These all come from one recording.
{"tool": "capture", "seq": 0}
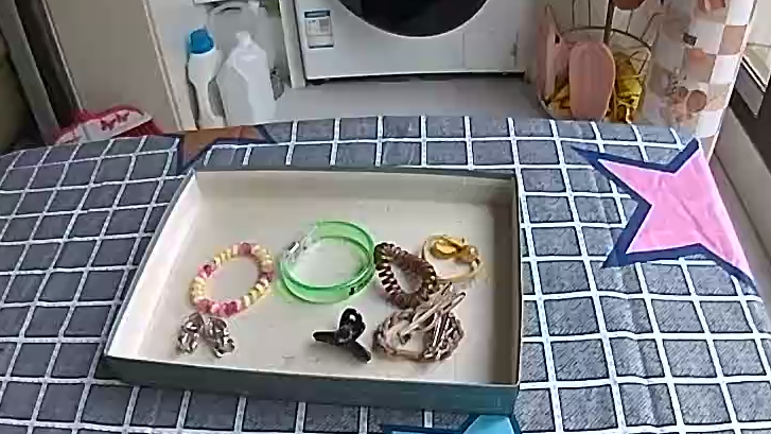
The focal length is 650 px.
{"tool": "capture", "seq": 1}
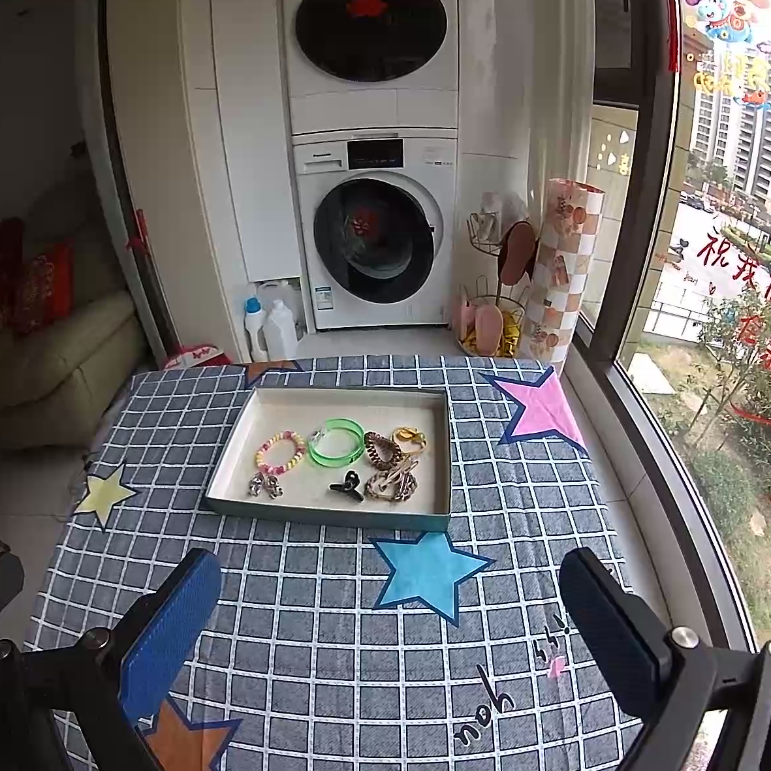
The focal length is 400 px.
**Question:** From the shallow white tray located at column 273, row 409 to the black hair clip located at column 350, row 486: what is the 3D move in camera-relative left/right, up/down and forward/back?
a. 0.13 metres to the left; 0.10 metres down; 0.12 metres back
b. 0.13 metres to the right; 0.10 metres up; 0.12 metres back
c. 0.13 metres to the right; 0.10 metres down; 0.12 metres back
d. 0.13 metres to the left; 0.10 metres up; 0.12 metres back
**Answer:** c.

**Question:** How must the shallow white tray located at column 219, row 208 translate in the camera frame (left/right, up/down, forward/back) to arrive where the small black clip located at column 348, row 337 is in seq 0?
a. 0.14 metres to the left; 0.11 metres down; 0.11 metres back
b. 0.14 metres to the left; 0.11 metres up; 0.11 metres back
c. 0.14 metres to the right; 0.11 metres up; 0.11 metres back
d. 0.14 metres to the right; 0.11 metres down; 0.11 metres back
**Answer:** d.

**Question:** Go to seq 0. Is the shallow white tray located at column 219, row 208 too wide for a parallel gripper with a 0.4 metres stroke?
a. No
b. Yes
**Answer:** a.

